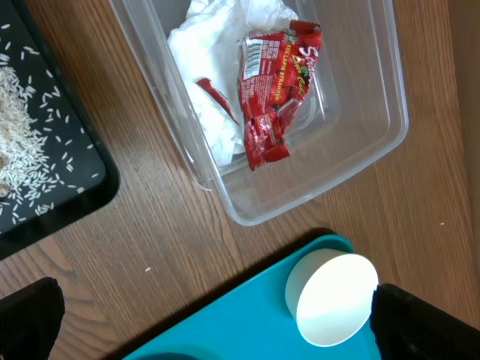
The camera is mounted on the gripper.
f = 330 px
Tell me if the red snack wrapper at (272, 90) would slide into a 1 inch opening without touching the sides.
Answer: No
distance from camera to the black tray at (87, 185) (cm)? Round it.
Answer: 30 centimeters or so.
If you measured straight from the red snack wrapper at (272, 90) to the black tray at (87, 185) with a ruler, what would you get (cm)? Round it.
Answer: About 19 centimeters.
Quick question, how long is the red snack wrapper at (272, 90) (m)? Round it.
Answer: It's about 0.11 meters long.
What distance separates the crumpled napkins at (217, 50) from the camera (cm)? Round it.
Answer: 28 centimeters or so.
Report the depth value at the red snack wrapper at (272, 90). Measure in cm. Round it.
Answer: Somewhere near 28 centimeters.
